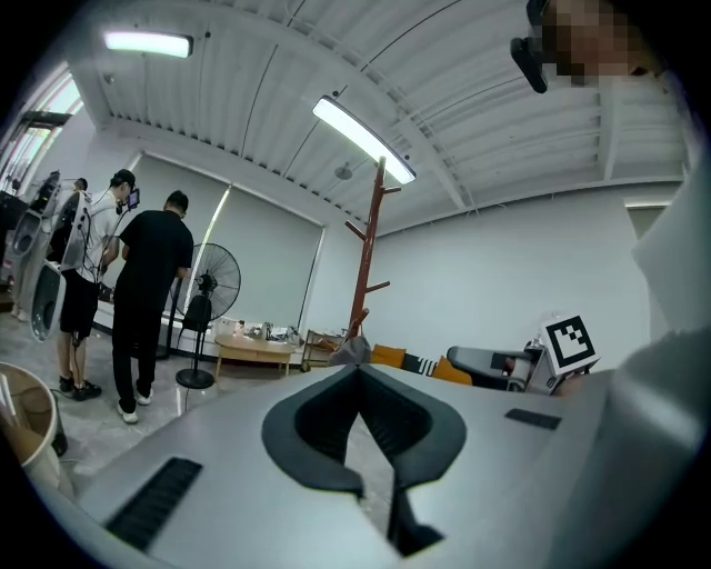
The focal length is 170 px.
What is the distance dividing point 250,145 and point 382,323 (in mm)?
3399

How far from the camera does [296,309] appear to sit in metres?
2.721

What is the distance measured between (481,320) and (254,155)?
3.735 metres

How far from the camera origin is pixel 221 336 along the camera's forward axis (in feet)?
5.727

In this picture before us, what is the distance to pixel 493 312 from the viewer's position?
1.586 meters

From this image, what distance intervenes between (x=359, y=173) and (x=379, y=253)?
5.245 feet

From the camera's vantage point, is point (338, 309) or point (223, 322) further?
point (338, 309)

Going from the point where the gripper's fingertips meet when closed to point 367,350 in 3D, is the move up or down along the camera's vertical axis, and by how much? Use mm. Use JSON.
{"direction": "down", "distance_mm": 115}

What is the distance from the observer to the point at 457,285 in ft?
6.588

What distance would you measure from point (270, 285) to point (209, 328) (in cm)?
109.2

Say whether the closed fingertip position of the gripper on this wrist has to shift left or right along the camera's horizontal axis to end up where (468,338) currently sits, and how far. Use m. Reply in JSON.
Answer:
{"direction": "right", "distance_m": 1.331}

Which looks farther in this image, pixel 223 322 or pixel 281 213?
pixel 281 213

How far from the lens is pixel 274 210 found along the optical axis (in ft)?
8.198

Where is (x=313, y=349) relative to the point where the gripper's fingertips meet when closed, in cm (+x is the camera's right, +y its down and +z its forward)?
(-66.8, 97.3, 238.3)

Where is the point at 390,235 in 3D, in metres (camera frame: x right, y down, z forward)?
(0.683, -0.974, 3.204)

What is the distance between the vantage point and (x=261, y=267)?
2.395m

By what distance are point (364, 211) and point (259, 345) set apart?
107.76 inches

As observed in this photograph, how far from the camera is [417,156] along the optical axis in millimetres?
1605

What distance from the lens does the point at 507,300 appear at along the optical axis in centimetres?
149.8

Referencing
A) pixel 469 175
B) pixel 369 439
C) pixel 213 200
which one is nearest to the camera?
pixel 369 439

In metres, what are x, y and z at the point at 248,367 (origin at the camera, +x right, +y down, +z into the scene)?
(-1.554, 1.203, 2.038)

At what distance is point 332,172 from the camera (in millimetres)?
2130

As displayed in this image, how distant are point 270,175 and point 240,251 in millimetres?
1304

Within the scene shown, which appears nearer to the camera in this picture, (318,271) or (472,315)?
(472,315)

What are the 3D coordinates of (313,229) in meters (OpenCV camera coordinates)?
(-0.766, -0.999, 2.923)

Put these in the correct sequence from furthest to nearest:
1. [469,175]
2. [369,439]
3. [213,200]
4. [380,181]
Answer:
1. [213,200]
2. [469,175]
3. [369,439]
4. [380,181]

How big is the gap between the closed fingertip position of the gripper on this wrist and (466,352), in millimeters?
162
